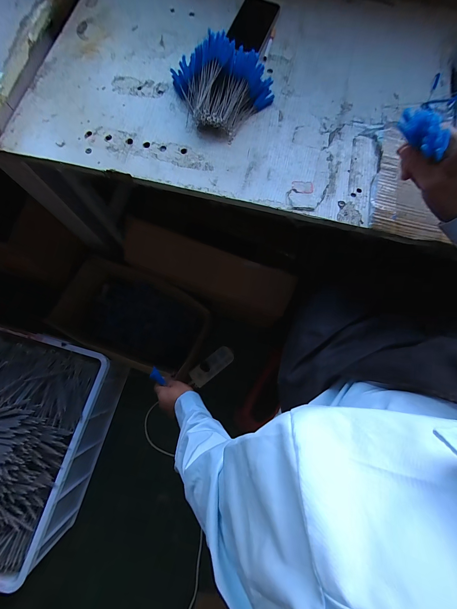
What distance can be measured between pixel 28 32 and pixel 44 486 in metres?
1.037

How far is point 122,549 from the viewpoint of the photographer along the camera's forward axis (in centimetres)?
90.4

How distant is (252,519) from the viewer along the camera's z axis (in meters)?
0.178

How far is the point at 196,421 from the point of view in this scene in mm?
477

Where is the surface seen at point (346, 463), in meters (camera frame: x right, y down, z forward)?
(0.070, 0.094, 0.148)

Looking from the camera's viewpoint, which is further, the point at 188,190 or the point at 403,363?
the point at 188,190

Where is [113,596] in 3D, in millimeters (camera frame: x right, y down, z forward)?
(-404, 1027, 876)

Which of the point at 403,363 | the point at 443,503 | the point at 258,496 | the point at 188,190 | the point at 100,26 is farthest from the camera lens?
the point at 100,26

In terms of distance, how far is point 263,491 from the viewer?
0.171 meters

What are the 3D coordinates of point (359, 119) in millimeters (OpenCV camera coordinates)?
(248, -349, 471)

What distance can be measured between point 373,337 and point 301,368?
0.130m

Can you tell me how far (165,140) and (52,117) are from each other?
0.710 feet

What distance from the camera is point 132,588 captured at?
890 millimetres

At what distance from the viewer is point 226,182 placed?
424 millimetres

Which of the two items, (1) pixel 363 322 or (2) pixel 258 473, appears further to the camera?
(1) pixel 363 322

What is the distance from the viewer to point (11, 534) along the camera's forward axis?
0.645m

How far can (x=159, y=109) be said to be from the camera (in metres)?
0.464

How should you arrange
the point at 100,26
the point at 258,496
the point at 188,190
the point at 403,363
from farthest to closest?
the point at 100,26 > the point at 188,190 > the point at 403,363 > the point at 258,496

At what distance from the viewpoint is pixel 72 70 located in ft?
1.593

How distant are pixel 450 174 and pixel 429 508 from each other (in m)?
0.374

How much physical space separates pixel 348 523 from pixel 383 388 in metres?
0.159

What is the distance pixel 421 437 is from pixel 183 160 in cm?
47.9

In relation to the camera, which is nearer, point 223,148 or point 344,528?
point 344,528
